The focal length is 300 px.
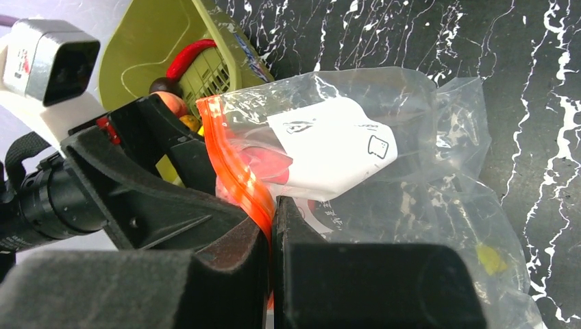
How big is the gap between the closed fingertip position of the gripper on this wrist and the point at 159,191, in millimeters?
72

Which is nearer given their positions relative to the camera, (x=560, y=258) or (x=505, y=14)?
(x=560, y=258)

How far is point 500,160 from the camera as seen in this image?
1.042ft

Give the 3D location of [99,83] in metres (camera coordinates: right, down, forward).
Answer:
(-0.364, -0.160, 0.558)

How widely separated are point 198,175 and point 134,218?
8.3cm

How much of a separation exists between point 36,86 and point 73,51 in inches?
1.10

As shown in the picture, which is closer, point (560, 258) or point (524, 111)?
point (560, 258)

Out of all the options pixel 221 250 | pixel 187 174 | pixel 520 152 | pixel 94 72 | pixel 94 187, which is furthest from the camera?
pixel 94 72

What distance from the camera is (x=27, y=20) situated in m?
0.159

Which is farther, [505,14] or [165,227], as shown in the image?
[505,14]

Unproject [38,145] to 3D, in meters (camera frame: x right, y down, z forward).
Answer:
(-0.158, -0.014, 0.184)

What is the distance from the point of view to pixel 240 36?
492 mm

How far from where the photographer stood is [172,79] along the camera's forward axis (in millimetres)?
636

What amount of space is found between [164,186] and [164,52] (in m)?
0.540

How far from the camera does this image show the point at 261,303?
9.6cm

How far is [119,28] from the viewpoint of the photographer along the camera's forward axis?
1.771ft

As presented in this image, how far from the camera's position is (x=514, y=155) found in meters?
0.311

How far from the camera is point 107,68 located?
0.569 m

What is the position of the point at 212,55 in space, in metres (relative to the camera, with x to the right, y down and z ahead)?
(-0.158, -0.226, 0.600)

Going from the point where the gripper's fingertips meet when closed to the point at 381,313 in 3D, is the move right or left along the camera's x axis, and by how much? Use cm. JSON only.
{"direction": "right", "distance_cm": 1.7}

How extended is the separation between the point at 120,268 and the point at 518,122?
0.388m

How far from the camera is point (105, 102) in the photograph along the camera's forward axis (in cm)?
54.4

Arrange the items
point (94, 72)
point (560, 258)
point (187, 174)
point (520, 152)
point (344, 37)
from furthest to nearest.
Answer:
point (94, 72), point (344, 37), point (520, 152), point (560, 258), point (187, 174)

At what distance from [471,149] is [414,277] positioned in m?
0.358

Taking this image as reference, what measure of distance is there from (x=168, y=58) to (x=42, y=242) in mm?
510

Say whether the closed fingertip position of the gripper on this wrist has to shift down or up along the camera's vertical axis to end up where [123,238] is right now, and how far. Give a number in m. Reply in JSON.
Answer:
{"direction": "down", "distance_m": 0.024}

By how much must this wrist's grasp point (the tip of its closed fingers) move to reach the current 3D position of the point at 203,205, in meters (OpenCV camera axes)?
(-0.045, 0.006, 0.031)
